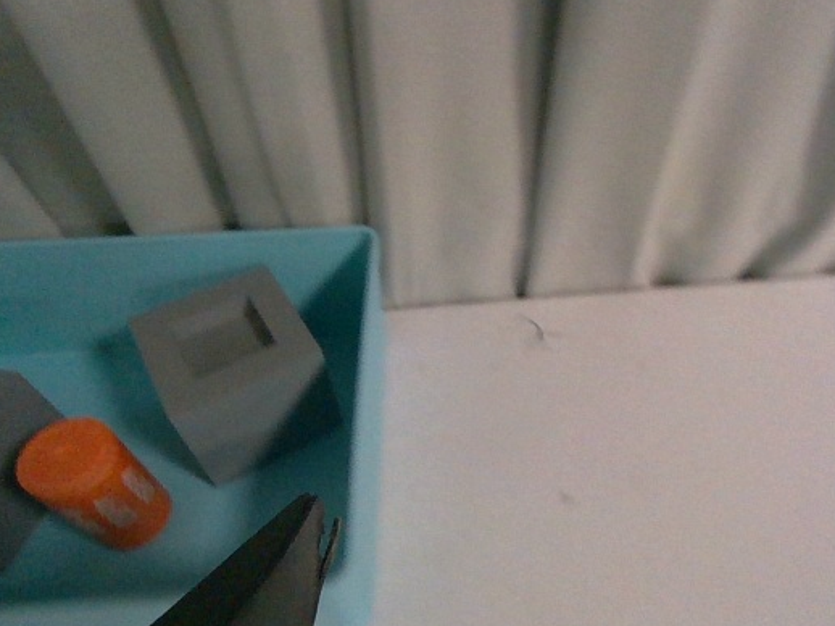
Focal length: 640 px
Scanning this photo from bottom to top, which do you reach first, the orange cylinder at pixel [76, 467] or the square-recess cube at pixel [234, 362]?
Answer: the orange cylinder
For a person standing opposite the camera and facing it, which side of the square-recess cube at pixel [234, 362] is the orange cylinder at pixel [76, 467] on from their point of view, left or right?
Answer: right
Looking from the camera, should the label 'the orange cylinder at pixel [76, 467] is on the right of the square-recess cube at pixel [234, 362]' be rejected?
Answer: yes
